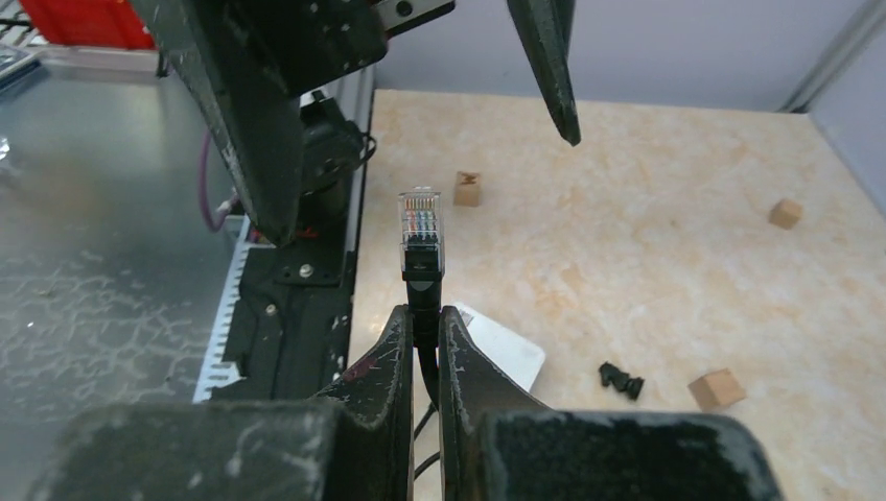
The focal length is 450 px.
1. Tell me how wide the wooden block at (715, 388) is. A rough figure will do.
40 millimeters
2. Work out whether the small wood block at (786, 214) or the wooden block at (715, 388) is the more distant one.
the small wood block
